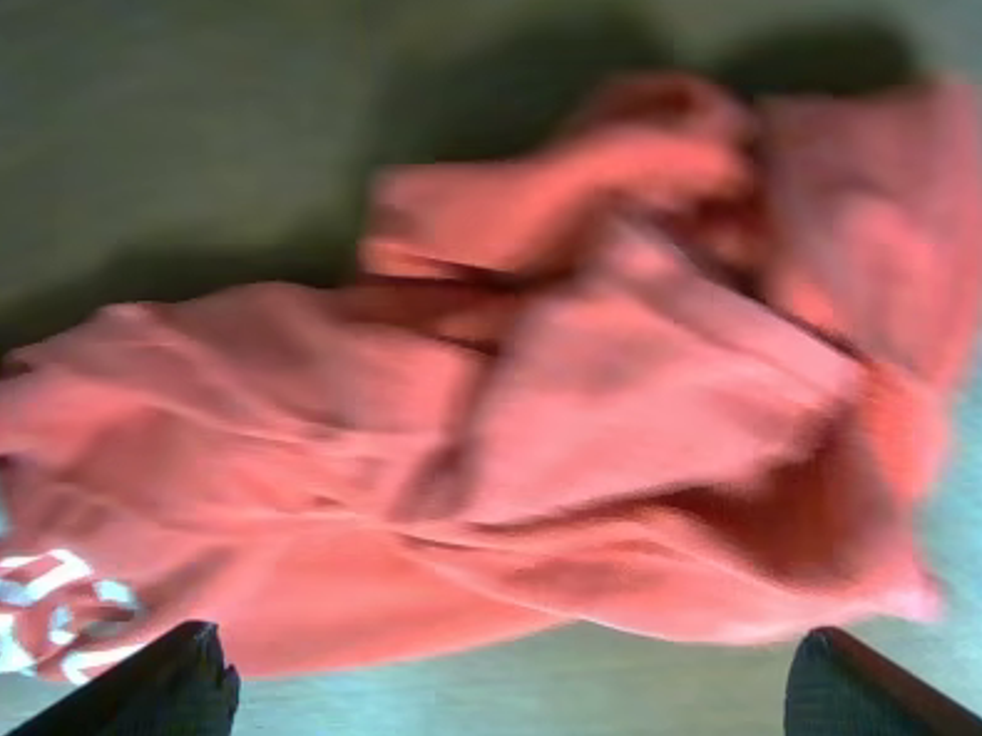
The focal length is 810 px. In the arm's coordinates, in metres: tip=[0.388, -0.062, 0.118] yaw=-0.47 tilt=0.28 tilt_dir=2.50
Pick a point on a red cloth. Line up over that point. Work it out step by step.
Red cloth: at (595, 423)
Going straight down, the gripper lands at: (627, 372)
Offset right in the image ≈ -0.007 m
Offset up in the image ≈ -0.013 m
Image right, in the arm's axes = (cos(yaw), sin(yaw)) = (cos(-0.47), sin(-0.47)) = (0.892, -0.453)
Image up, in the arm's axes = (-sin(yaw), cos(yaw)) = (0.453, 0.892)
Move = offset right * image right + offset up * image up = -0.007 * (0.892, -0.453) + (-0.013) * (0.453, 0.892) = (-0.012, -0.008) m
Target = tip + move = (0.388, -0.062) + (-0.012, -0.008) = (0.376, -0.070) m
Length of the move = sqrt((-0.012)^2 + (-0.008)^2) = 0.014 m
Already lined up (within 0.02 m)? 0.014 < 0.02, so yes
